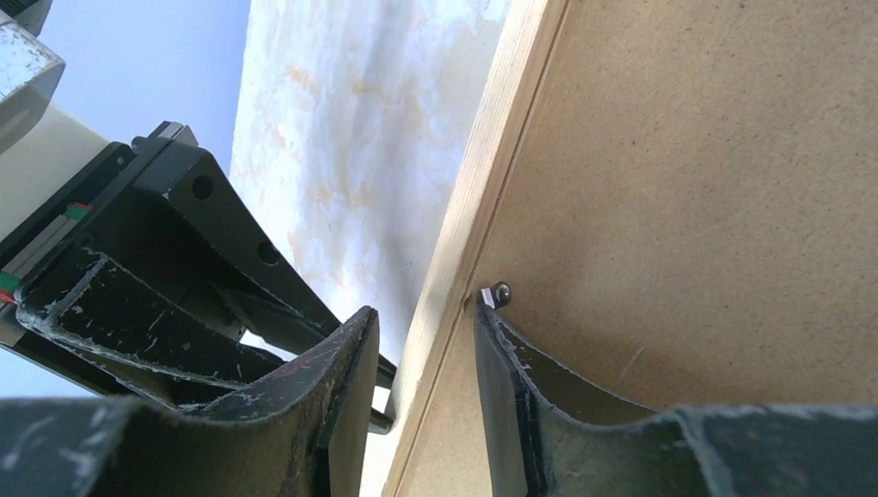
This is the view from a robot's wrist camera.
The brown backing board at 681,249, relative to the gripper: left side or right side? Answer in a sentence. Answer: Horizontally, the brown backing board at 681,249 is offset from the gripper to the right.
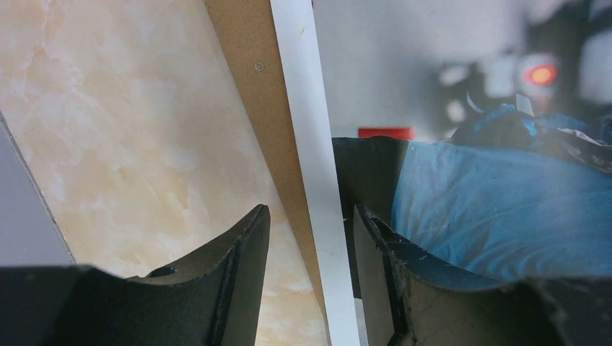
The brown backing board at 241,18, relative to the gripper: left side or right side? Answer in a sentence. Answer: Horizontally, the brown backing board at 241,18 is offset from the gripper to the left.
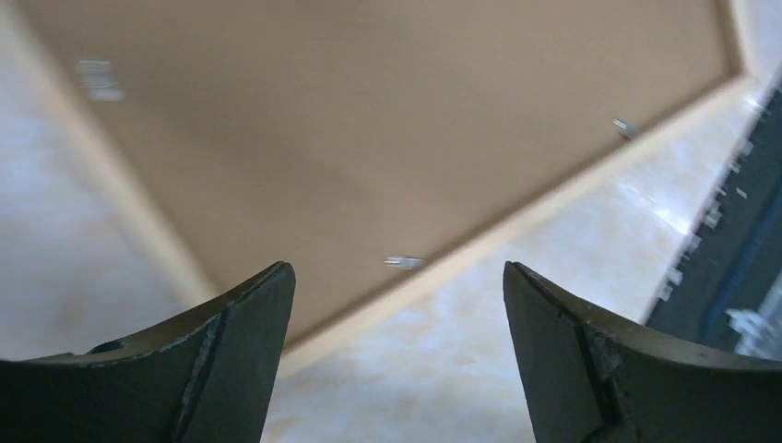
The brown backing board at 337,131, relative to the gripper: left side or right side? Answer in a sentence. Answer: Horizontally, the brown backing board at 337,131 is offset from the gripper to the left.
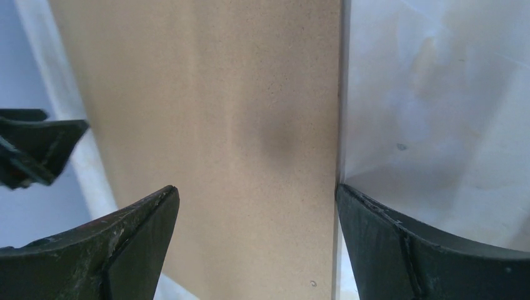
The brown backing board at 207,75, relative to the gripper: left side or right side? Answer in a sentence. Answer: Horizontally, the brown backing board at 207,75 is offset from the gripper to the left.
